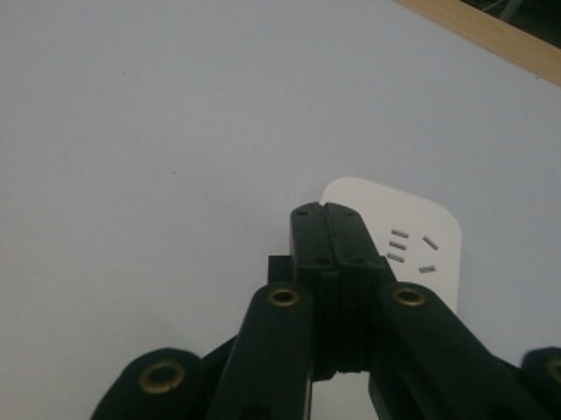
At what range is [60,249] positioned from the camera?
0.585 ft

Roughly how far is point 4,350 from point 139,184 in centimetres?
9.4

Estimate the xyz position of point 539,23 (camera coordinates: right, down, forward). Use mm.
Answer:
(883, -638, 1295)

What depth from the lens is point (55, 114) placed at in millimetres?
222

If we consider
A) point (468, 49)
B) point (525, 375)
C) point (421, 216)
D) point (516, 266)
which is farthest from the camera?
point (468, 49)

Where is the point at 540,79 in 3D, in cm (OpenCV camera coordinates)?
(20.3, -10.2, 29.5)

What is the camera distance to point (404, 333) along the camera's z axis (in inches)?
2.48

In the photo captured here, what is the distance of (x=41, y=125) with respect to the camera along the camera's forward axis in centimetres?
21.7

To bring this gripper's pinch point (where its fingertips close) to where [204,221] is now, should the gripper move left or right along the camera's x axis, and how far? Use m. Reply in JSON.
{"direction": "left", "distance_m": 0.047}

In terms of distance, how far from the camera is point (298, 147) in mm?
228

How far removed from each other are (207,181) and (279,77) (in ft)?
0.324

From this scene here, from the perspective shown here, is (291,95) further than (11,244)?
Yes

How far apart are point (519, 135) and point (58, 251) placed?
0.287 m

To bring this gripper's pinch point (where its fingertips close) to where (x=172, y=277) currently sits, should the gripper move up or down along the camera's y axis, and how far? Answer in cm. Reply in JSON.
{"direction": "down", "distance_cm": 2.3}

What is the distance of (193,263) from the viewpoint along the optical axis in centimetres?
18.1

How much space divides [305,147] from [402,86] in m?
0.096

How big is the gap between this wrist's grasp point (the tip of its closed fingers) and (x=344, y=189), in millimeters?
73

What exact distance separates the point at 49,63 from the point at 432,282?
0.262 meters

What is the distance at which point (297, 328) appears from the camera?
6.3cm

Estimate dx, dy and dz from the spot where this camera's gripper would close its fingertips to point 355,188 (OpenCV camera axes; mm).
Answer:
(27, -19, 68)

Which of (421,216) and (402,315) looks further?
(421,216)

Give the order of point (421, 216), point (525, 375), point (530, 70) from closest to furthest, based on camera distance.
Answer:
point (525, 375) → point (421, 216) → point (530, 70)

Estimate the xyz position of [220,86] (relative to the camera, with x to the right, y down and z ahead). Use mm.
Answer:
(-40, -81, 249)

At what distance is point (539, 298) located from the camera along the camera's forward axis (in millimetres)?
194

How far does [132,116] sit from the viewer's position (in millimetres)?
228

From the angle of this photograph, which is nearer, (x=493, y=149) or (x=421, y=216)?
(x=421, y=216)

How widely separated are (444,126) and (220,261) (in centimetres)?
17.4
